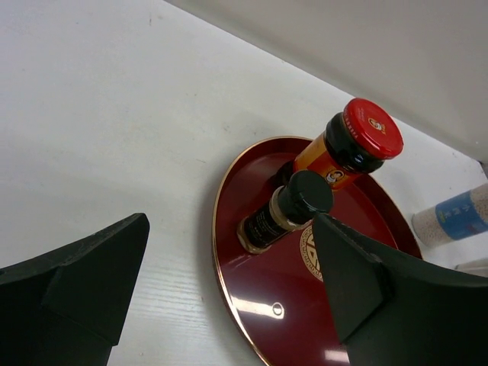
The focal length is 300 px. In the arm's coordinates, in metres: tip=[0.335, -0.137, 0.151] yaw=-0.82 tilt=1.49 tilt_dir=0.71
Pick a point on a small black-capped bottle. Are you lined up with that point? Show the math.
Small black-capped bottle: at (306, 197)
Spot straight below the gripper: (157, 287)
Offset right in the picture ≈ 0.076 m
Offset up in the picture ≈ 0.049 m
Picture right, in the arm's axes = (cos(yaw), sin(yaw)) = (cos(-0.82), sin(-0.82)) = (0.682, -0.731)
Picture up, in the arm's axes = (-sin(yaw), cos(yaw)) = (0.731, 0.682)
Move = offset right * picture right + offset up * picture up = 0.076 * (0.682, -0.731) + 0.049 * (0.731, 0.682) = (0.088, -0.022) m
Target = tip + move = (0.335, -0.137) + (0.088, -0.022) = (0.423, -0.159) m
Distance to move = sqrt(0.088^2 + (-0.022)^2) = 0.091 m
Lined up (within 0.02 m)? 0.091 >= 0.02, so no
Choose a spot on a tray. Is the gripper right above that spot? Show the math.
Tray: at (273, 291)
Spot straight below the gripper: (157, 287)
Offset right in the picture ≈ 0.113 m
Offset up in the picture ≈ 0.010 m
Picture right, in the arm's axes = (cos(yaw), sin(yaw)) = (cos(-0.82), sin(-0.82)) = (0.682, -0.731)
Picture up, in the arm's axes = (-sin(yaw), cos(yaw)) = (0.731, 0.682)
Move = offset right * picture right + offset up * picture up = 0.113 * (0.682, -0.731) + 0.010 * (0.731, 0.682) = (0.084, -0.076) m
Target = tip + move = (0.335, -0.137) + (0.084, -0.076) = (0.419, -0.213) m
Distance to move = sqrt(0.084^2 + (-0.076)^2) = 0.113 m
Lined up (within 0.02 m)? 0.113 >= 0.02, so no
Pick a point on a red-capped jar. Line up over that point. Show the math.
Red-capped jar: at (361, 137)
Spot straight below the gripper: (157, 287)
Offset right in the picture ≈ 0.122 m
Offset up in the picture ≈ 0.107 m
Picture right, in the arm's axes = (cos(yaw), sin(yaw)) = (cos(-0.82), sin(-0.82)) = (0.682, -0.731)
Picture up, in the arm's axes = (-sin(yaw), cos(yaw)) = (0.731, 0.682)
Move = offset right * picture right + offset up * picture up = 0.122 * (0.682, -0.731) + 0.107 * (0.731, 0.682) = (0.161, -0.016) m
Target = tip + move = (0.335, -0.137) + (0.161, -0.016) = (0.496, -0.153) m
Distance to move = sqrt(0.161^2 + (-0.016)^2) = 0.162 m
Lined up already (within 0.02 m)? 0.162 >= 0.02, so no
